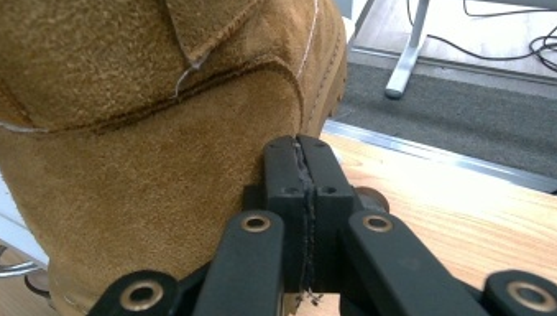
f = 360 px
Which lies at the greater depth: the spot at pixel 409,30 or the spot at pixel 497,155?
A. the spot at pixel 497,155 B. the spot at pixel 409,30

B.

Do you think the spot at pixel 406,9 or the spot at pixel 396,119 is closer to the camera?
A. the spot at pixel 406,9 B. the spot at pixel 396,119

B.

The spot at pixel 229,139 and the spot at pixel 551,41: which one is nearer to the camera?
A. the spot at pixel 229,139 B. the spot at pixel 551,41

A.

What's the distance from my viewpoint to the spot at pixel 360,125?
A. 1.3 m B. 2.4 m

A.

If I drew a straight line from the spot at pixel 409,30 to the spot at pixel 360,125, how long would it be?
A. 0.7 m B. 0.4 m

A.

